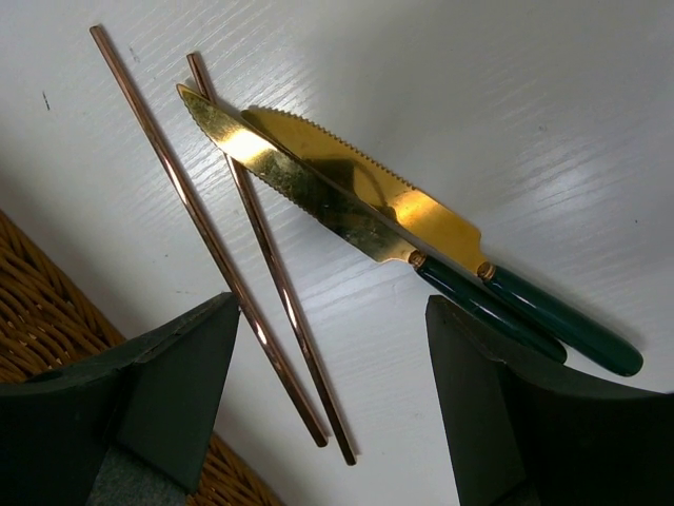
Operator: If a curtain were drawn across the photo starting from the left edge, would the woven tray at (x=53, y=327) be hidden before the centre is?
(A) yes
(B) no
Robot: A
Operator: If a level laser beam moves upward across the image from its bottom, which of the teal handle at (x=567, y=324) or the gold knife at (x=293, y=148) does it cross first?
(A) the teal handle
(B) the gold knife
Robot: A
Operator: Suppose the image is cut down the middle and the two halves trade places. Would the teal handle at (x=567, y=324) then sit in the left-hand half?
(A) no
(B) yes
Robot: B
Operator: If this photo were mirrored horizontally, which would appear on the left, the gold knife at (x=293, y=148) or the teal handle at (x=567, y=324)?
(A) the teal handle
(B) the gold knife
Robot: A
